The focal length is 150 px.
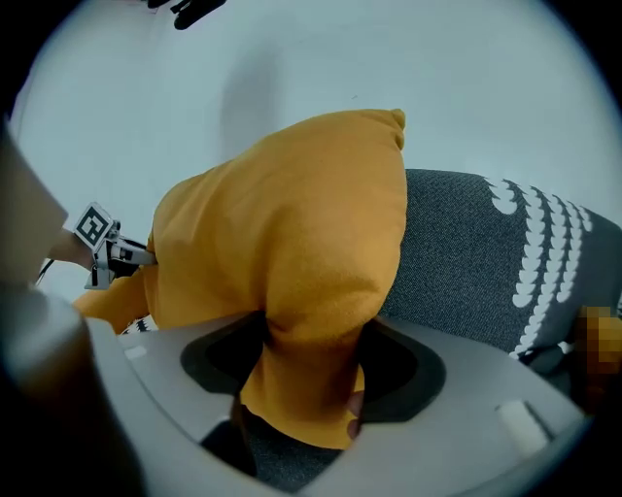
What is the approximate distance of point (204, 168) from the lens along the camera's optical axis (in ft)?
1.26

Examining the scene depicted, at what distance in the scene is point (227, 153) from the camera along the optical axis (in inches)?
12.61

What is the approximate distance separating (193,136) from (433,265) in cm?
70.7

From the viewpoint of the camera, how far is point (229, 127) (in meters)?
0.29

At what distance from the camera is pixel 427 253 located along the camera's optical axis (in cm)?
15.4

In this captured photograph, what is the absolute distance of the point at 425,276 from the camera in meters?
0.16

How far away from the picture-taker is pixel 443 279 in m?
0.15

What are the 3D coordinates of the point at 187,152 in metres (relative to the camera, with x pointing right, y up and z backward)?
(-0.466, 0.338, -0.397)

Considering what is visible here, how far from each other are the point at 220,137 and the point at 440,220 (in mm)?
511

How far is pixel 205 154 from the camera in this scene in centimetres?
35.8

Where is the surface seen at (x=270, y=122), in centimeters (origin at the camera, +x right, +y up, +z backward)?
(-8.4, 24.5, -24.4)

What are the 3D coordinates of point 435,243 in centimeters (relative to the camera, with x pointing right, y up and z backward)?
(15.1, 0.0, -14.8)

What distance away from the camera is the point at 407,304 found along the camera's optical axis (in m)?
0.17

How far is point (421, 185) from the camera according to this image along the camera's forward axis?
152 mm
